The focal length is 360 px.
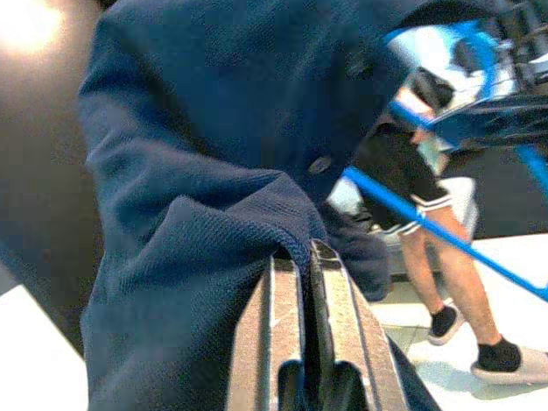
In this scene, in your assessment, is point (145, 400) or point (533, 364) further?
point (533, 364)

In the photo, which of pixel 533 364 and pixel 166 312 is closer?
pixel 166 312

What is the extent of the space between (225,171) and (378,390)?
0.251ft

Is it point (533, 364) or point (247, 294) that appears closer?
point (247, 294)

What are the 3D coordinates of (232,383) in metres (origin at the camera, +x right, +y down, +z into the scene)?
(-0.008, 0.032, 0.063)

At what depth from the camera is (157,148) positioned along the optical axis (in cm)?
12.4

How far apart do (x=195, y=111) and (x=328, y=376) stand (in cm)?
10.7

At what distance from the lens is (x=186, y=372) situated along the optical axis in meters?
0.089

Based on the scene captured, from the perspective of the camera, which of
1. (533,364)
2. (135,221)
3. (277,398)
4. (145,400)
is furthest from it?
(533,364)

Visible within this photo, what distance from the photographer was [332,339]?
6.6cm

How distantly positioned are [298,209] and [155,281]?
0.156 ft

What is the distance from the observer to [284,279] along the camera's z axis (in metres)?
0.078

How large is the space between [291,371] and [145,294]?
61mm

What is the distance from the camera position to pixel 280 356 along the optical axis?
0.208ft

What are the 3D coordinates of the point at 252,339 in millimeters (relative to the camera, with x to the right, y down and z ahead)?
(-4, 25, 67)

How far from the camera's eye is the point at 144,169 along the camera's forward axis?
0.392 feet

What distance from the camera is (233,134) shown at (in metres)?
0.139

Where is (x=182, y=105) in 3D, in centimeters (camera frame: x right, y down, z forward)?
(-3.6, -3.9, 13.7)

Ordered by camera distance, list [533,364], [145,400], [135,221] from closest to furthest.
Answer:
[145,400], [135,221], [533,364]

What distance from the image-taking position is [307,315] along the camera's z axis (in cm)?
8.4

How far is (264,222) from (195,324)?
0.105 ft

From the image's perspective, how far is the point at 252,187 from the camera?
0.112 m
